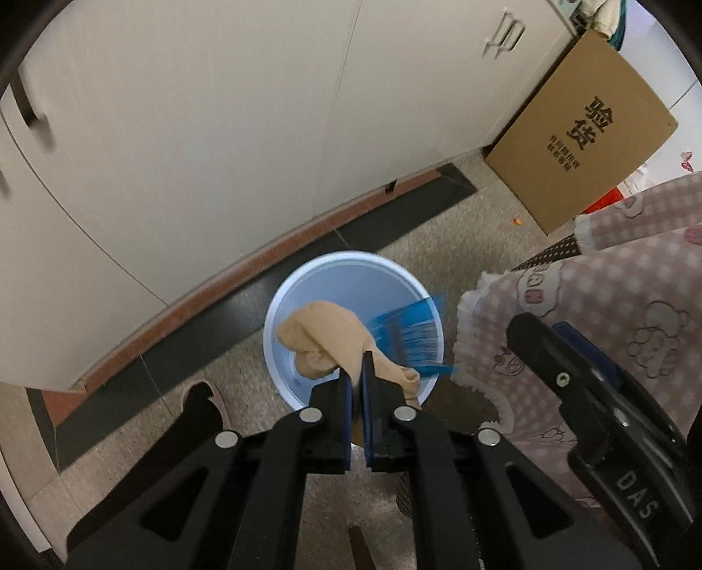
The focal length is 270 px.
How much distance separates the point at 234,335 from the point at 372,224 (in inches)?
18.07

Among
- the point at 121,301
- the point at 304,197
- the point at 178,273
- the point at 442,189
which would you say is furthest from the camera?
the point at 442,189

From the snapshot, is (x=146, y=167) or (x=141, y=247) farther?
(x=141, y=247)

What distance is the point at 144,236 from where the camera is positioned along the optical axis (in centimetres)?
28.4

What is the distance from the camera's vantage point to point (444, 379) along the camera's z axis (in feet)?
2.059

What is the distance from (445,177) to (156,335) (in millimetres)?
1014

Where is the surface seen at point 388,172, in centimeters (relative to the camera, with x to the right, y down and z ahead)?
(9.2, -31.1, 64.1)

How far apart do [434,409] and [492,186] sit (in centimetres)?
86.9

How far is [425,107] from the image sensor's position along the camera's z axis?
0.450 metres

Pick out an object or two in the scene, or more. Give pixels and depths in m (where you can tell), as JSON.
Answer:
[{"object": "light blue waste bin", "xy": [307, 280], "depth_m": 0.386}, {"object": "beige stocking", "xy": [324, 337], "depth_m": 0.115}, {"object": "cardboard box", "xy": [584, 131]}]

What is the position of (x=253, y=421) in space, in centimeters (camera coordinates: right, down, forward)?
(-21.8, 28.1, 51.5)

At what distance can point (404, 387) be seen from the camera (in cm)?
12.0

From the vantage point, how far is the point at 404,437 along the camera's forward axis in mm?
71

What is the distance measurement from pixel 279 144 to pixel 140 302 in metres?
0.369

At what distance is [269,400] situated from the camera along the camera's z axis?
1.768ft

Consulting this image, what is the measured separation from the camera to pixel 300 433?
69 mm

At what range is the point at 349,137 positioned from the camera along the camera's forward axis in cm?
41.7

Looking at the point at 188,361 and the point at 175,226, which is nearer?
the point at 175,226
